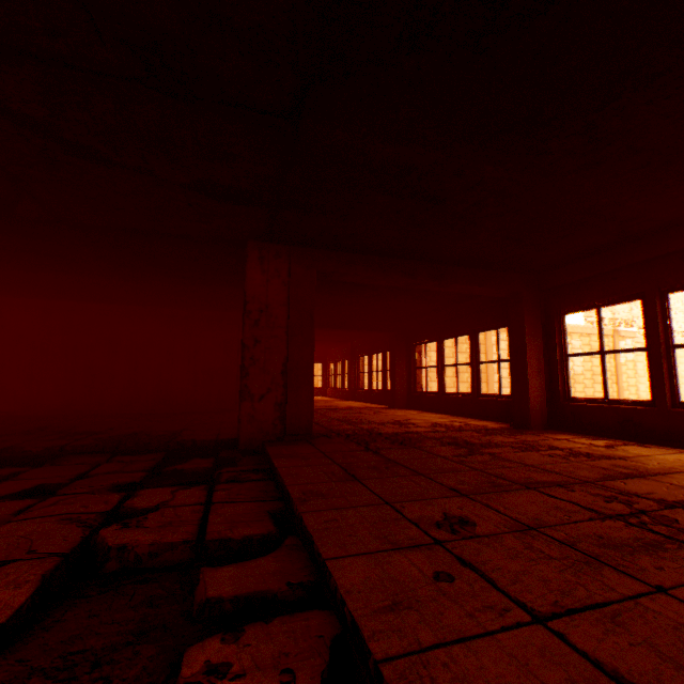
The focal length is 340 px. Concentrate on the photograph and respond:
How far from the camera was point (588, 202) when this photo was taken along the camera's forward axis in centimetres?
362

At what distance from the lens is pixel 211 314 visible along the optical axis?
9.13 metres

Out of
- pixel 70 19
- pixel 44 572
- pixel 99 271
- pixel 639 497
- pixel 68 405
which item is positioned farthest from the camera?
pixel 68 405

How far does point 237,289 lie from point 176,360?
3.13 m

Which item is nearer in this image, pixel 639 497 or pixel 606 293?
pixel 639 497

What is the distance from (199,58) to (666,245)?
5.39m

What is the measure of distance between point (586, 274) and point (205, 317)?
831cm

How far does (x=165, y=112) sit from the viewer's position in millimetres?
2480

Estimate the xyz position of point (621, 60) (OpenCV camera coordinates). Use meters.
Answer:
(1.66, -1.68, 2.04)

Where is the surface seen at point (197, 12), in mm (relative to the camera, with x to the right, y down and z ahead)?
(-756, -1721, 1785)

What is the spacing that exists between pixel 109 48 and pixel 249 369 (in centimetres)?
321

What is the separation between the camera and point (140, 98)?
236 cm

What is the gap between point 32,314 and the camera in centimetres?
796

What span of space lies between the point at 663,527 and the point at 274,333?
3.97 meters

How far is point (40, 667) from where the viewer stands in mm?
1068

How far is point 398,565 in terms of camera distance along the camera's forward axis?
1.38m

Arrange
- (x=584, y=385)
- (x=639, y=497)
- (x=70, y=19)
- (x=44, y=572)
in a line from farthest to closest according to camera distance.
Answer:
1. (x=584, y=385)
2. (x=639, y=497)
3. (x=70, y=19)
4. (x=44, y=572)

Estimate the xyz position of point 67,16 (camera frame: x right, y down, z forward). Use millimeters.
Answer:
(-1476, -1753, 1842)

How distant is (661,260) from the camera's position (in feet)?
14.5

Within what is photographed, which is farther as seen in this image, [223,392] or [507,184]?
[223,392]

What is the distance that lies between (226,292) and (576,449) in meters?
6.57

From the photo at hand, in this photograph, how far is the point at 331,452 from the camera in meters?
3.65

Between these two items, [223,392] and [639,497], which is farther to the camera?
[223,392]
